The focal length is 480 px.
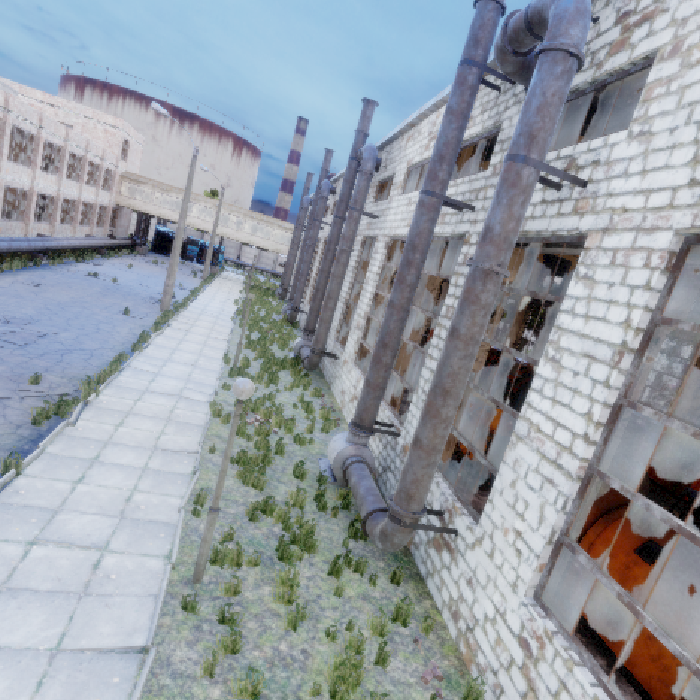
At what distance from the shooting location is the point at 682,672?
648cm

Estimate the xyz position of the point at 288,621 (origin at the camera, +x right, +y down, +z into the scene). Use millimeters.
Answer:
(-923, 4152, 7046)

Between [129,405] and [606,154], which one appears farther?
[129,405]

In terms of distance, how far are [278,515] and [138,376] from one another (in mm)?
8877

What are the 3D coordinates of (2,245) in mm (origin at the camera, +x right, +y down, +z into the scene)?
(-18405, -5412, 26962)

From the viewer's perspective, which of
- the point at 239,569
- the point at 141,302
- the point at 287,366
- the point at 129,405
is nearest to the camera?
the point at 239,569

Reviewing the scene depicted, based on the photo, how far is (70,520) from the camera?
8260mm

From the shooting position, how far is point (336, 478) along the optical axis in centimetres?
1224

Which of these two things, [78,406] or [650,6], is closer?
[650,6]

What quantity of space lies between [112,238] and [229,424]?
4312cm

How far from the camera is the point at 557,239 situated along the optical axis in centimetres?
807

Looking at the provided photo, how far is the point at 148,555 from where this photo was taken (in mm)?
7898

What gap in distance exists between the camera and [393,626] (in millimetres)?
7680

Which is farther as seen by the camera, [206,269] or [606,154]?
[206,269]

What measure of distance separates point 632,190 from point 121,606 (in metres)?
9.11

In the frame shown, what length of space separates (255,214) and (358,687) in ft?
181

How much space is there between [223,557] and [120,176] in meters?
54.0

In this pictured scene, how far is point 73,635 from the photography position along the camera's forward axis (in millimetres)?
6076

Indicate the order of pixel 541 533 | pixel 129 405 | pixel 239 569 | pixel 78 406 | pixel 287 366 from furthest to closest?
pixel 287 366
pixel 129 405
pixel 78 406
pixel 239 569
pixel 541 533

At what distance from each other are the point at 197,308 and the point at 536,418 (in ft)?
93.4

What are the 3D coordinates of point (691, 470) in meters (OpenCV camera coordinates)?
(13.60, 4.84, 17.95)

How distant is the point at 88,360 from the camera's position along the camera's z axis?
54.2 feet

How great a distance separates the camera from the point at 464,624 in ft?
24.7
